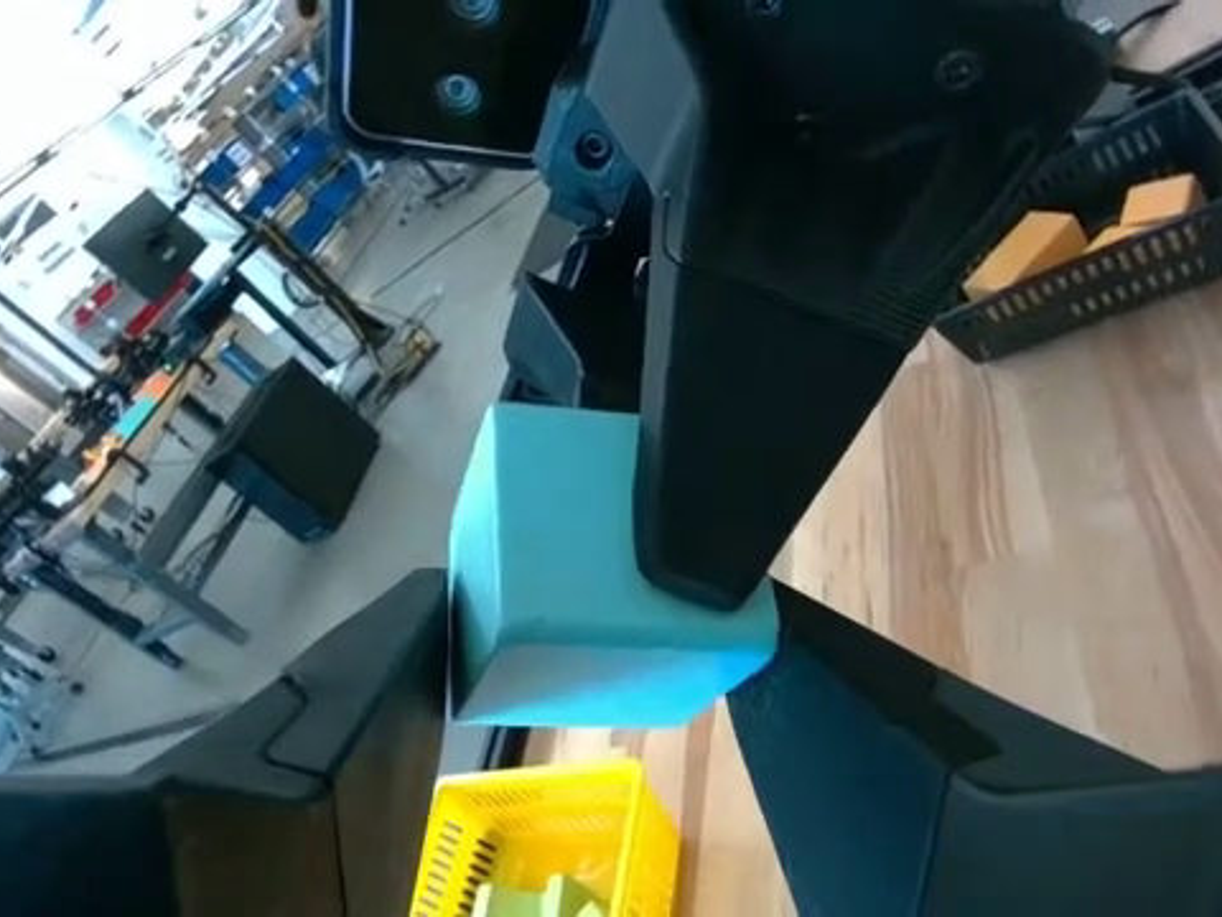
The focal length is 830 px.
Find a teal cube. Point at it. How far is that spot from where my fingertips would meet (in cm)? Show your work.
Where the fingertips would meet: at (591, 610), depth ≈ 11.0 cm
Teal cube: at (574, 574), depth ≈ 8.2 cm
Forward = object depth − fingertip depth = 8.2 − 11.0 = -2.8 cm
Right of the fingertips ≈ -0.4 cm
Down from the fingertips ≈ -0.8 cm
Straight-line distance = √(forward² + right² + down²) = √((-2.8)² + (-0.4)² + (-0.8)²) = 2.9 cm
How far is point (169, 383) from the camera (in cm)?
401.0
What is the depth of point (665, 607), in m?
0.08
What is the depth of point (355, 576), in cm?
332.2
